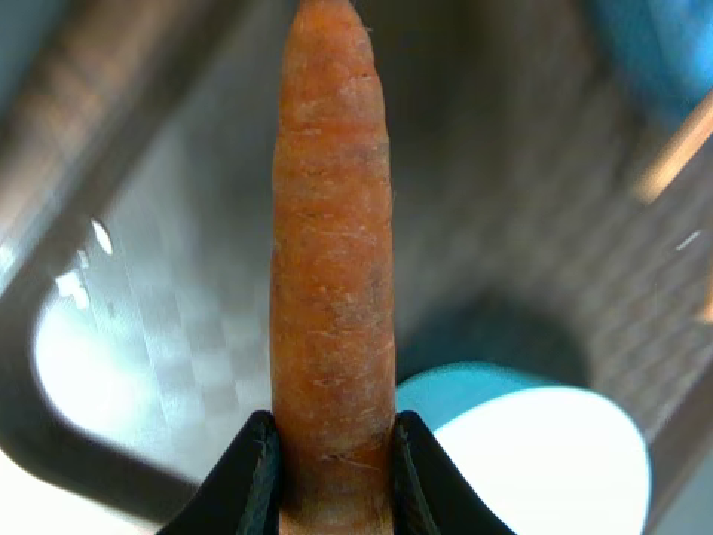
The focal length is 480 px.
Input: So how far away from us is the spot at pixel (34, 352) in this picture?
A: 14.1 cm
B: 7.7 cm
Output: A
Input: Measure how far the spot at pixel (34, 352) and the spot at pixel (404, 127) are from each other.
A: 21.3 cm
B: 14.0 cm
C: 49.4 cm
D: 32.4 cm
Output: B
Input: Could you tell me how far apart the spot at pixel (703, 198) and the spot at pixel (566, 422) really are?
A: 13.3 cm
B: 8.6 cm
Output: A
Input: Which one is more distant from the lens: the spot at pixel (566, 422) or the spot at pixel (373, 201)?
A: the spot at pixel (373, 201)
B: the spot at pixel (566, 422)
Output: B
Input: What's the camera depth reading for the spot at pixel (593, 309)?
A: 15.6 cm
B: 21.9 cm
Output: B
Input: Estimate the camera's range to the spot at pixel (703, 198).
A: 22.6 cm
B: 6.2 cm
C: 9.5 cm
D: 14.7 cm
Output: A
